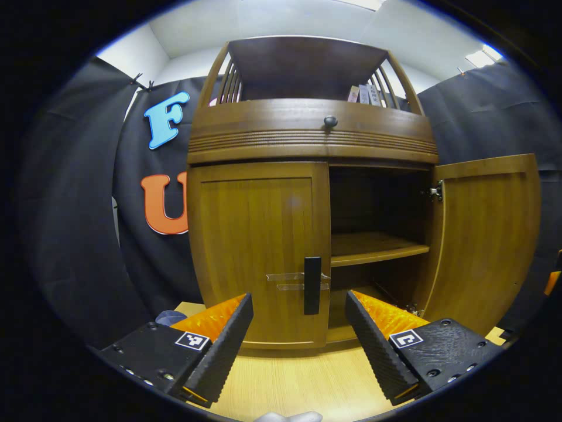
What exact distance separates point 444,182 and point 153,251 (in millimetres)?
1037

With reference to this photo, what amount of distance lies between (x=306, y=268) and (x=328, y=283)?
73 mm

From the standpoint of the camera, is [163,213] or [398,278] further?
[163,213]

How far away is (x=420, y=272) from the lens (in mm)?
357

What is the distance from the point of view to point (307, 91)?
25.07 inches

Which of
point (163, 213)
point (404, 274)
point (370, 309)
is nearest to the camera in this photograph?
point (370, 309)

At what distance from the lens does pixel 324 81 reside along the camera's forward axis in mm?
581

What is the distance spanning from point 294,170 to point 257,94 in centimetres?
58.1

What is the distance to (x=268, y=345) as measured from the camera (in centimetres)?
35.1

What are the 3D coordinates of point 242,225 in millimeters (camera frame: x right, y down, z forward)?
(-69, 29, 323)

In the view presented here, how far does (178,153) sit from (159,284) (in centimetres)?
68.0

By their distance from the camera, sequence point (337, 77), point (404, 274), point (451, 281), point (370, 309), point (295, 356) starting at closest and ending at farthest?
point (370, 309)
point (451, 281)
point (295, 356)
point (404, 274)
point (337, 77)

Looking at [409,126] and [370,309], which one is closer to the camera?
[370,309]

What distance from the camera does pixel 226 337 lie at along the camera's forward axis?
0.264 ft

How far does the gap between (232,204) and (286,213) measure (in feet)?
0.315

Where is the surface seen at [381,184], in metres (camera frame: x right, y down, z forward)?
(0.345, -0.107, 0.572)

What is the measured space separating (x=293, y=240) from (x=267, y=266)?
0.075 metres

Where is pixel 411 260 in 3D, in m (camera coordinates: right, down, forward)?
(0.352, 0.154, 0.403)

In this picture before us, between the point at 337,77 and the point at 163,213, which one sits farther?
the point at 163,213

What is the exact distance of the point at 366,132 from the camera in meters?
0.309

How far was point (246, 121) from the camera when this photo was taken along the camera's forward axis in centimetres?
31.4

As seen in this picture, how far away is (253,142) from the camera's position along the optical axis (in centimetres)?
31.3

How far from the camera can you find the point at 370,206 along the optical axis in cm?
64.7
